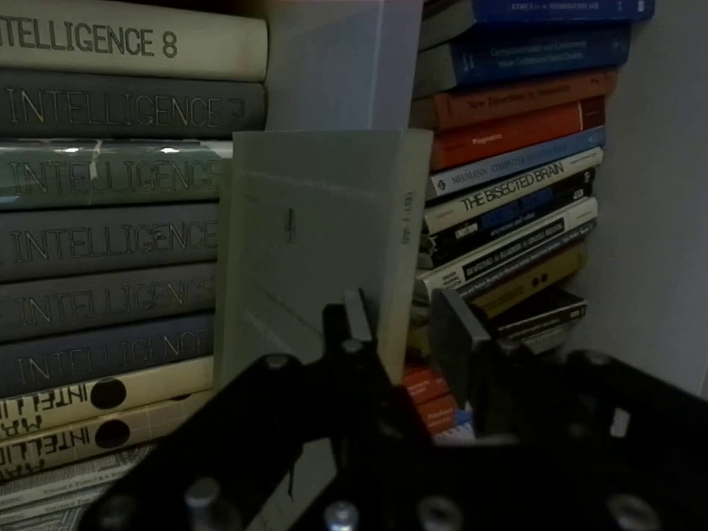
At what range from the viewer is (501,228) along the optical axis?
504mm

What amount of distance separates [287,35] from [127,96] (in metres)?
0.108

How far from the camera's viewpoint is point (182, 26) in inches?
12.24

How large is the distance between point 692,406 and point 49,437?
1.168 feet

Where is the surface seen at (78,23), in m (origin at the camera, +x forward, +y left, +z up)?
(0.281, 0.161, 0.142)

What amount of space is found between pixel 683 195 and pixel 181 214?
45.4cm

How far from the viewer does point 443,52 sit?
1.416 feet

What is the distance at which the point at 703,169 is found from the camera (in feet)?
1.601

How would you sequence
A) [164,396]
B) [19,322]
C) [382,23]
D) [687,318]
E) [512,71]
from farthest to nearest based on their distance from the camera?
[687,318] → [512,71] → [164,396] → [19,322] → [382,23]

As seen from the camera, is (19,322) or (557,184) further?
(557,184)

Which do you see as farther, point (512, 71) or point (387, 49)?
point (512, 71)

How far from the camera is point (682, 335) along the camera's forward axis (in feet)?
1.662

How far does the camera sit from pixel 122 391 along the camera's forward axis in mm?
342

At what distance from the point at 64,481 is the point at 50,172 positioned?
0.687 feet

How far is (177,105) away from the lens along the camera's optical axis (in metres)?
0.317

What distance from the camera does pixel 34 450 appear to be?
1.045 feet

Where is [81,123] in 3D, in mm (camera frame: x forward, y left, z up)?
(292, 166, 87)

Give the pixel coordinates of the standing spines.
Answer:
(411, 236)
